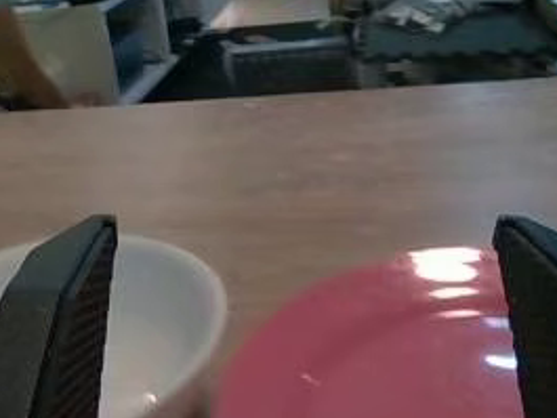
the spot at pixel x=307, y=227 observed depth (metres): 0.471
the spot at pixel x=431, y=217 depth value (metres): 0.463
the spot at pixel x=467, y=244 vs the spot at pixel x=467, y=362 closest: spot at pixel x=467, y=362
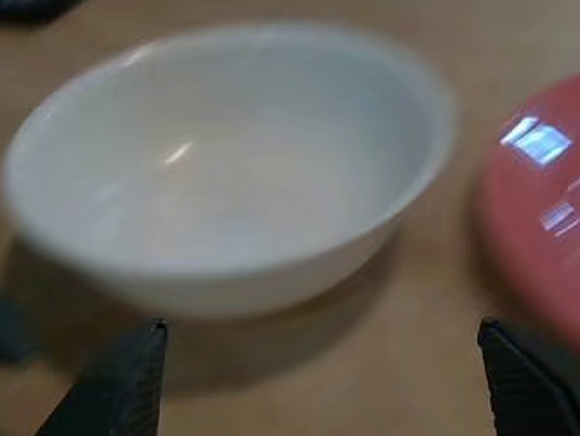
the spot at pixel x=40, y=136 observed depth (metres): 0.242
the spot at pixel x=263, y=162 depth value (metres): 0.287
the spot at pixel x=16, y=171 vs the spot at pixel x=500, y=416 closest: spot at pixel x=500, y=416
